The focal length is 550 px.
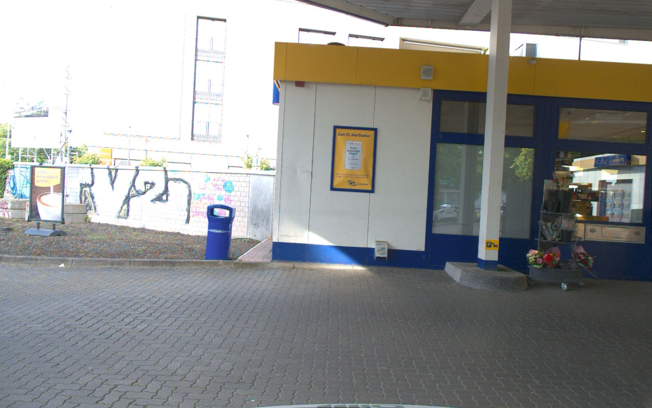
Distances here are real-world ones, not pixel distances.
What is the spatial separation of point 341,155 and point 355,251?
1.57 m

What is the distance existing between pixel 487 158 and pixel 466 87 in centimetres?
127

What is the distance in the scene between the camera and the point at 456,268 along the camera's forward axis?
28.7ft

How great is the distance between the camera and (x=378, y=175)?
925 cm

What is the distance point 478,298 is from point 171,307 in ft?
13.0

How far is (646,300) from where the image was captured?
7661mm

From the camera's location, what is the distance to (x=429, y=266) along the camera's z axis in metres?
9.28

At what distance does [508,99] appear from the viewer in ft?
27.9

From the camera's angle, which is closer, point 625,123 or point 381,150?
point 381,150

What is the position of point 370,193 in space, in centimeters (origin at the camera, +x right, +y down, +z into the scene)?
(67, -12, 926)

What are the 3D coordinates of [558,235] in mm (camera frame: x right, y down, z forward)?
(3471, 513, 8386)

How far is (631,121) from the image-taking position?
11094 mm

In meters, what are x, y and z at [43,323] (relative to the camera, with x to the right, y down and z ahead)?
(-3.07, 1.25, 5.86)

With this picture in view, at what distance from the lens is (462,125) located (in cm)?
935

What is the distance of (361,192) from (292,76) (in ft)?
7.12

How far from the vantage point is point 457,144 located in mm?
9357

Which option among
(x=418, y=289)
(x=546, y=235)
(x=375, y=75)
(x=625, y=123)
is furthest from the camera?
(x=625, y=123)

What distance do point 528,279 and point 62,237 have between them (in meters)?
9.90

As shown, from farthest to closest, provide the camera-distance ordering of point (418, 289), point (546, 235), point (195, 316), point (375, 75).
1. point (375, 75)
2. point (546, 235)
3. point (418, 289)
4. point (195, 316)

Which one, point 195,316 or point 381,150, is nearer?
point 195,316

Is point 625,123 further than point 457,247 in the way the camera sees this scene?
Yes

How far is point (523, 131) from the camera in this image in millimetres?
9352

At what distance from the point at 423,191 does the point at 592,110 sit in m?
3.69
